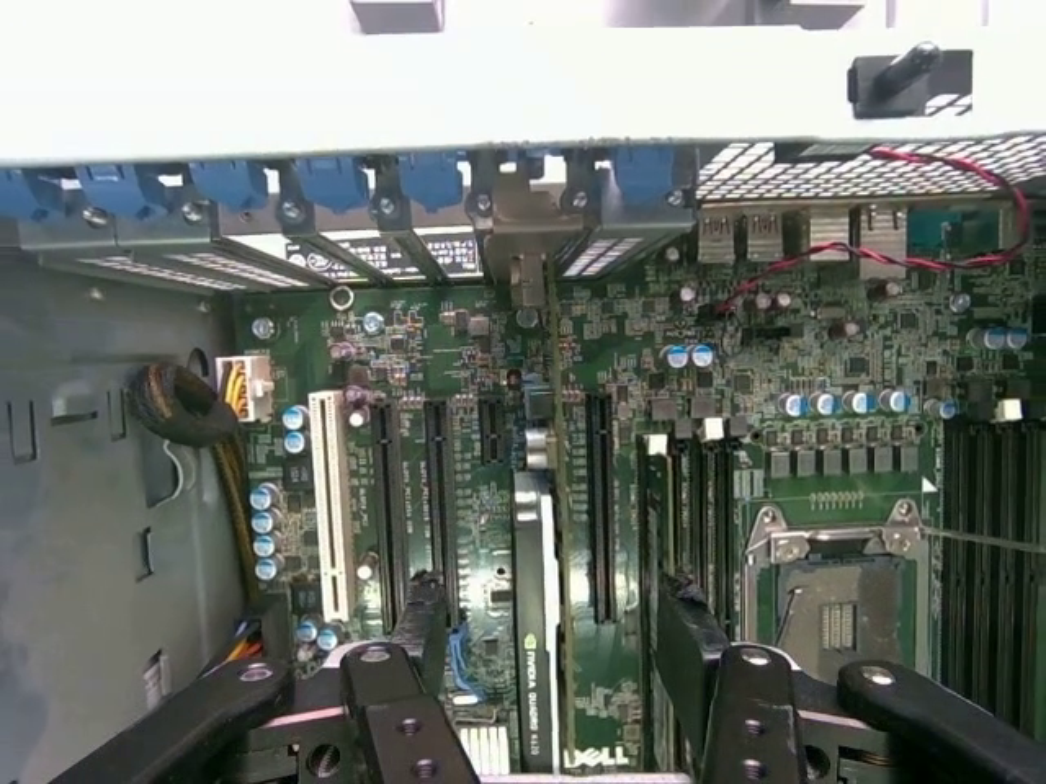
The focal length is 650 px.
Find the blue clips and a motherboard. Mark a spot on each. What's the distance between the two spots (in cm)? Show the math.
Blue clips: at (327, 180), depth ≈ 12.3 cm
Motherboard: at (767, 345), depth ≈ 25.0 cm
Gap across the image ≈ 13.4 cm
Depth gap = 25.0 - 12.3 = 12.7 cm
Straight-line distance = sqrt(gap across the image^2 + depth gap^2) = sqrt(13.4^2 + 12.7^2) = 18.5 cm
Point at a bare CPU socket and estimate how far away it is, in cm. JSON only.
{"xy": [834, 590], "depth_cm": 25.7}
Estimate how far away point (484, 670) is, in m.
0.26
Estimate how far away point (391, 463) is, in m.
0.24
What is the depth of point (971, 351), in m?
0.25
